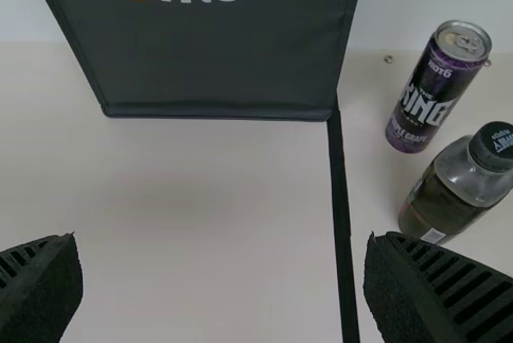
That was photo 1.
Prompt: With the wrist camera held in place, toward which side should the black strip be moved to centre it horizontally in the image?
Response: Left.

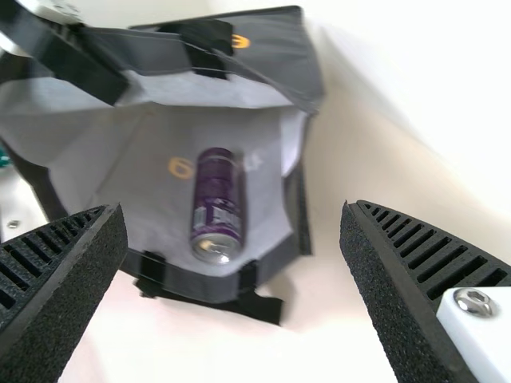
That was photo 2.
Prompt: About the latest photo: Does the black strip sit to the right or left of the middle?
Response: Left.

